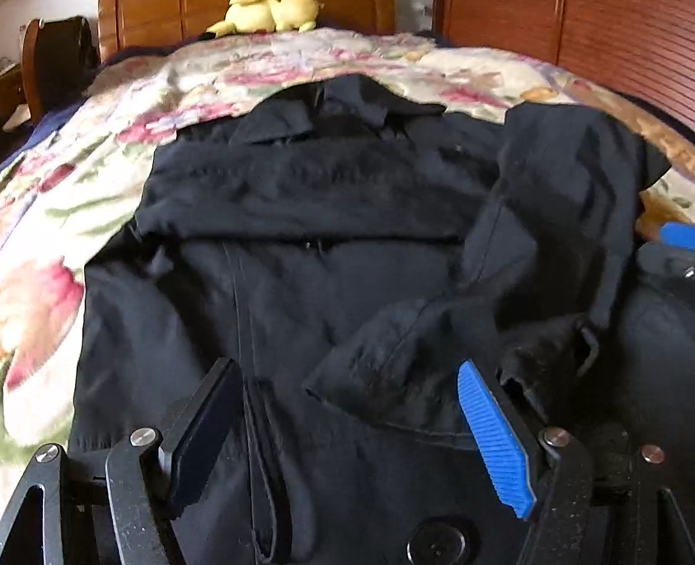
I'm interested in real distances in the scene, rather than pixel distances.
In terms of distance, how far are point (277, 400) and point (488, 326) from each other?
0.095m

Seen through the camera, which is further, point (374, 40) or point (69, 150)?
point (374, 40)

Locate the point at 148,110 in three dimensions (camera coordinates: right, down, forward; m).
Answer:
(-0.362, -0.310, 0.533)

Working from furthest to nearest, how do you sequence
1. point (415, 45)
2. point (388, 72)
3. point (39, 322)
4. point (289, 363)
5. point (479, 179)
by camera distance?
1. point (415, 45)
2. point (388, 72)
3. point (479, 179)
4. point (39, 322)
5. point (289, 363)

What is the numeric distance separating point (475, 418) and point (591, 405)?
9.2 cm

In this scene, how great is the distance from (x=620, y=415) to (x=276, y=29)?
150.6cm

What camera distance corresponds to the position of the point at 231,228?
23.2 cm

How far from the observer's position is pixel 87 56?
3.292 ft

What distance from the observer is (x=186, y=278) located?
20.7cm

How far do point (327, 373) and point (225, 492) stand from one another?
6.8 centimetres

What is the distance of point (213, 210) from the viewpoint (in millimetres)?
240

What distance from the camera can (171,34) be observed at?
1160 mm

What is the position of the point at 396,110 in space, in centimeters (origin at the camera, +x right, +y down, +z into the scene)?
(5.6, -19.8, 38.3)

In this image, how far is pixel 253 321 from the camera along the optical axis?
0.185 meters

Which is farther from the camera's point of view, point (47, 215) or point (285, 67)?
point (285, 67)

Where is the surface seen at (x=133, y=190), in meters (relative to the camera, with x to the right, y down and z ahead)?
(-0.220, -0.094, 0.319)

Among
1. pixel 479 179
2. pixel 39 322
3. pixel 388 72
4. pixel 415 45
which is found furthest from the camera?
pixel 415 45

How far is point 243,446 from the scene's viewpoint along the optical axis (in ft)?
0.432

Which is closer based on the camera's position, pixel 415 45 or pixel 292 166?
pixel 292 166

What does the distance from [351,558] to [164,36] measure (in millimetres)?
1750

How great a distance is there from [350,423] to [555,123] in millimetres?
269

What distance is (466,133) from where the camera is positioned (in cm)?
33.7

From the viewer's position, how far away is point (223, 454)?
12.9cm
